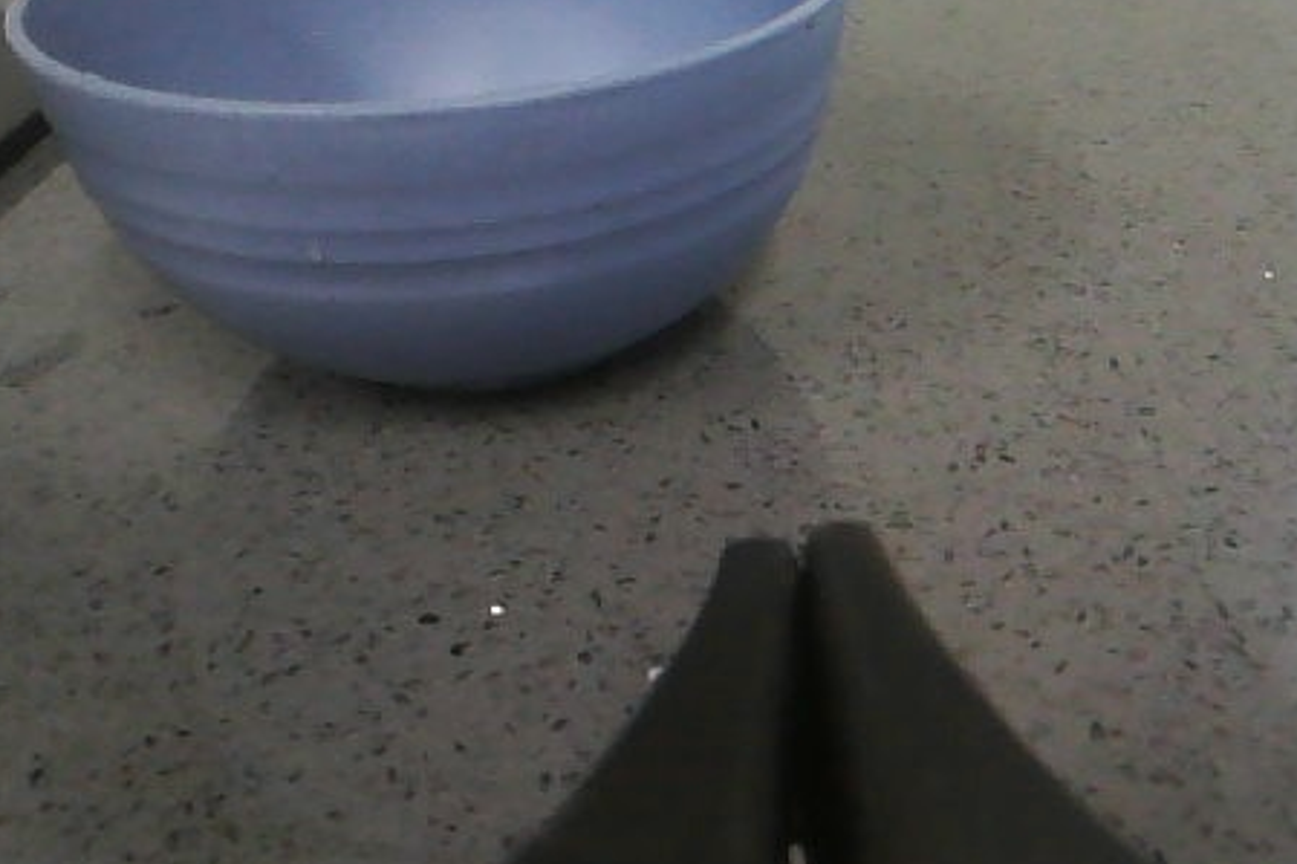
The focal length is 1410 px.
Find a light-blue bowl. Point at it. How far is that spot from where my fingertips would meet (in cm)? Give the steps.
Where the fingertips would meet: at (816, 637), depth ≈ 11.7 cm
Light-blue bowl: at (428, 125), depth ≈ 20.0 cm
Ahead = object depth - fingertip depth = 20.0 - 11.7 = 8.3 cm
Right of the fingertips ≈ -5.4 cm
Down from the fingertips ≈ -5.0 cm
Straight-line distance = sqrt(ahead^2 + right^2 + down^2) = sqrt(8.3^2 + (-5.4)^2 + (-5.0)^2) = 11.1 cm
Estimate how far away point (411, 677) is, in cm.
20.5
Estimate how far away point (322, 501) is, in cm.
24.2
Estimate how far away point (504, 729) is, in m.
0.20
